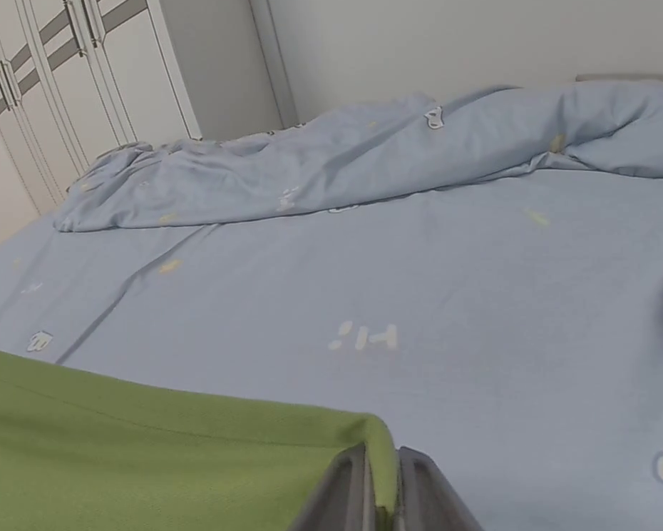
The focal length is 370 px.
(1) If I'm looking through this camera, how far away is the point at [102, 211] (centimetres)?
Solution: About 71.1 cm.
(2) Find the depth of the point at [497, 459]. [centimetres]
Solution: 16.2 cm or so.
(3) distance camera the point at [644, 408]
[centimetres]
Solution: 15.1 cm or so.
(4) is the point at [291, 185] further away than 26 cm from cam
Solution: Yes.
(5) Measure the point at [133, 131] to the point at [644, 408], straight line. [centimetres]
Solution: My estimate is 155.9 cm.
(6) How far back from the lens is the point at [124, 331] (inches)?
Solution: Maybe 13.9 in.
